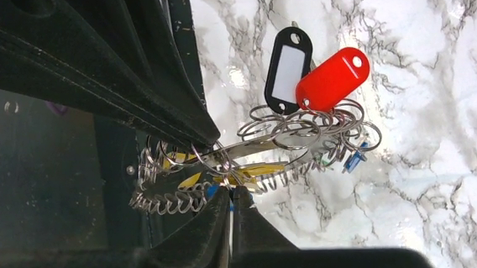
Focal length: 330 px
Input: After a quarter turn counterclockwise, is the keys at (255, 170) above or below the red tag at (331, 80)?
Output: below
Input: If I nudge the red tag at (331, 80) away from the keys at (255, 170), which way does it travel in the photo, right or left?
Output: right
